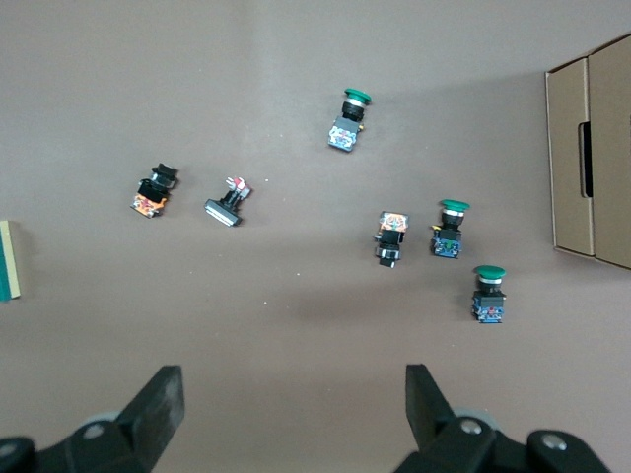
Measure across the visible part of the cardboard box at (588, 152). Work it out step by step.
Real size ≈ 23.6 cm
Endpoints: (588, 53), (588, 255)
Apparent size = 255 − 53 = 202 px
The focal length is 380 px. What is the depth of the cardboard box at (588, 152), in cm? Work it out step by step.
Depth = focal length × real size ÷ apparent size = 380 × 23.6 ÷ 202 = 44.4 cm
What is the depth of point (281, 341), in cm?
58.7
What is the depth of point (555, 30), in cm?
50.2
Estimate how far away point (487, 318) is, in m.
0.540
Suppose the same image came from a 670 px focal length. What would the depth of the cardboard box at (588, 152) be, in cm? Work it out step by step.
Depth = focal length × real size ÷ apparent size = 670 × 23.6 ÷ 202 = 78.3 cm
